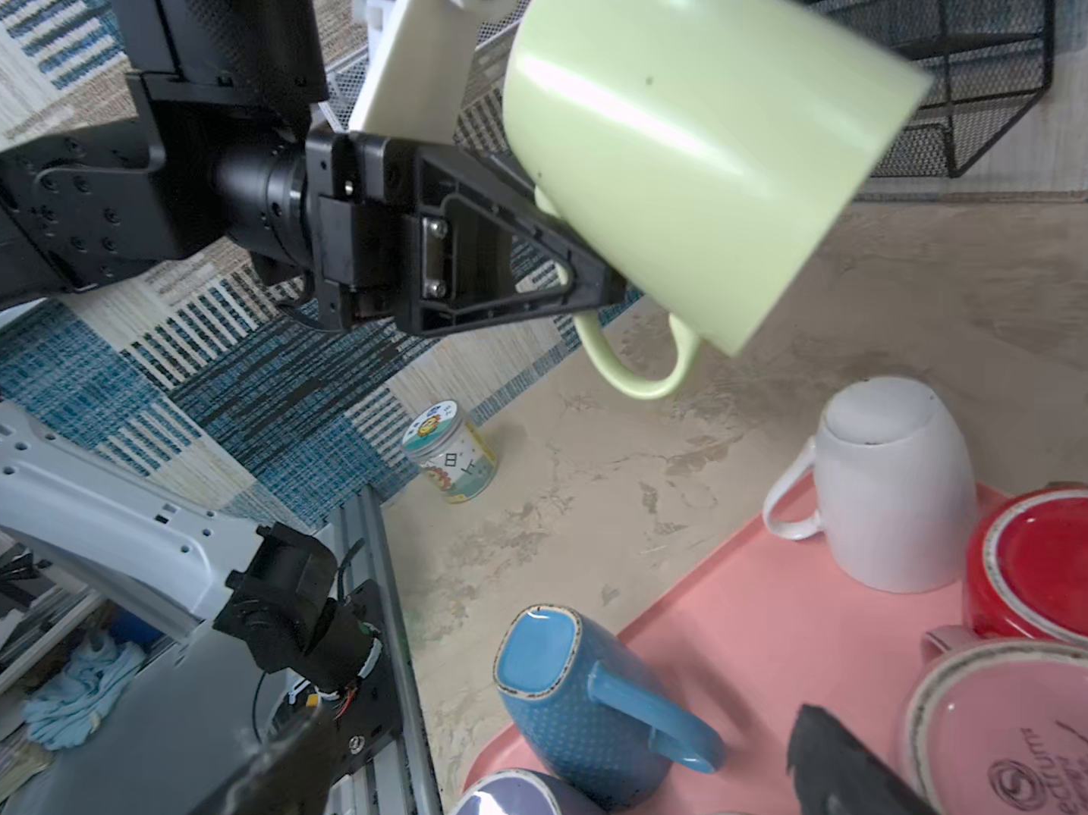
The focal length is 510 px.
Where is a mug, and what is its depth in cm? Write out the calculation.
Pixel: (694, 158)
Opposite edges: (513, 48), (809, 258)
Apparent size = sqrt((809 - 513)^2 + (258 - 48)^2) = 363 px
Real size: about 10.1 cm
Distance from the camera = focal length * real size / apparent size = 510 * 10.1 / 363 = 14.2 cm
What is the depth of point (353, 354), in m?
0.693
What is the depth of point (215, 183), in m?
0.236
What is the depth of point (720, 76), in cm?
12.4
